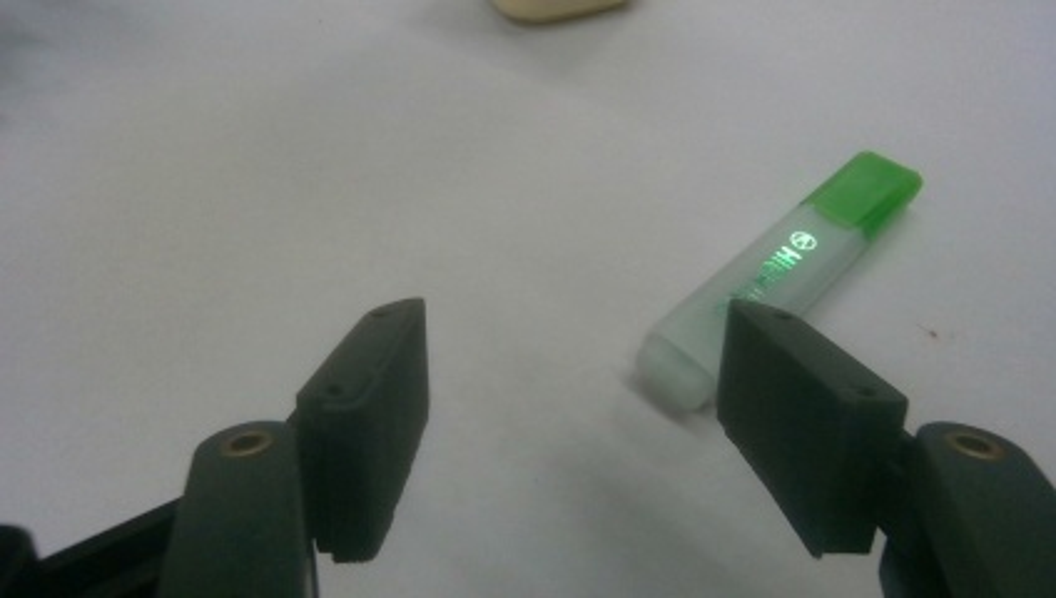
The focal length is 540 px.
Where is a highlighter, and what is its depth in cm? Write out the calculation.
Pixel: (798, 257)
Endpoints: (750, 248), (805, 308)
Size in the image = √((805 - 750)² + (308 - 248)²) = 81 px
Actual size ≈ 2.5 cm
Depth = focal length · actual size / size in the image = 540 · 2.5 / 81 = 16.7 cm
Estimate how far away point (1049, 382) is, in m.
0.150
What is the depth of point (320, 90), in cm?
24.8
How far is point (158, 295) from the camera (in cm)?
17.8
